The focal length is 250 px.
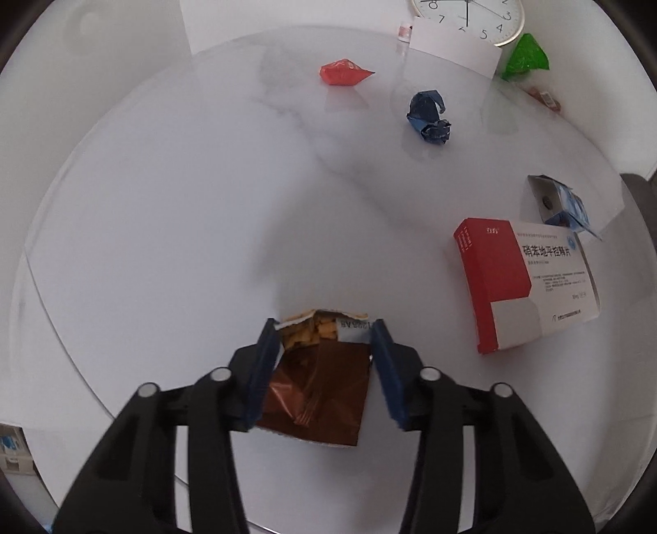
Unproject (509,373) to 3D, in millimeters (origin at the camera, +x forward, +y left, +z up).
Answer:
(115, -114, -65)

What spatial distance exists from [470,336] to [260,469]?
0.138 meters

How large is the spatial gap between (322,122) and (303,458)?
25.5 cm

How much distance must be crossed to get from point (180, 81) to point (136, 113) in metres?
0.098

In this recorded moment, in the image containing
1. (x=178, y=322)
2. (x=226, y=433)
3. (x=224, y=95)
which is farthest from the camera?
(x=224, y=95)

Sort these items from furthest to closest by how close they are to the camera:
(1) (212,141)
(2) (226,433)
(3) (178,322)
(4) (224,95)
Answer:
(4) (224,95) → (1) (212,141) → (3) (178,322) → (2) (226,433)

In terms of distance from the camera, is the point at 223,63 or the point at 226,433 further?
the point at 223,63

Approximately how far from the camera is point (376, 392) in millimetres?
116

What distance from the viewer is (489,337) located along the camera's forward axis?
0.374 ft

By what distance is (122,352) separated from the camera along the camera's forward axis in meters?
0.120

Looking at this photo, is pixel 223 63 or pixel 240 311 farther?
pixel 223 63

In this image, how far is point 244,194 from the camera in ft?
0.559

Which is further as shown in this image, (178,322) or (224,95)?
(224,95)

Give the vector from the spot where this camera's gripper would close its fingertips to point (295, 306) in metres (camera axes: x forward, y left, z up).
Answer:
(0.005, 0.016, 0.014)

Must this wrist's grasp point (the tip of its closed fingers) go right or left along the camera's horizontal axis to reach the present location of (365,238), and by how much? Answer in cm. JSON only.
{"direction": "right", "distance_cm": 2.5}

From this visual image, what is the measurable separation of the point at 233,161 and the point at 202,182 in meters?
0.031

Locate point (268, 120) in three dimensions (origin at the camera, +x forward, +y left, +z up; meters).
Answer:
(0.212, 0.055, 0.143)

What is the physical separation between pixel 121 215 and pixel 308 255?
17.5 centimetres

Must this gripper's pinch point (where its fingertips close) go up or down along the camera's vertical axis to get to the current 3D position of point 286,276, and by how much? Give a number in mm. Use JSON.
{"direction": "up", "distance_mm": 30}

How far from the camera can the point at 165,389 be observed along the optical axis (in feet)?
0.371

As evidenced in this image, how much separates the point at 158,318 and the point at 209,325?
38 millimetres

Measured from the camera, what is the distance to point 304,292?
0.139 meters

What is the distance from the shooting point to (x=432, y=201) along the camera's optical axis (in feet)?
0.550

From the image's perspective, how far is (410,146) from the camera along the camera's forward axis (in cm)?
19.5

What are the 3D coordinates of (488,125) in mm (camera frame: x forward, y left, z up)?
(227, -202, 176)

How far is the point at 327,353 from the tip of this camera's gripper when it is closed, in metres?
0.021

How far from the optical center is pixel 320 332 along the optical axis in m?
0.115
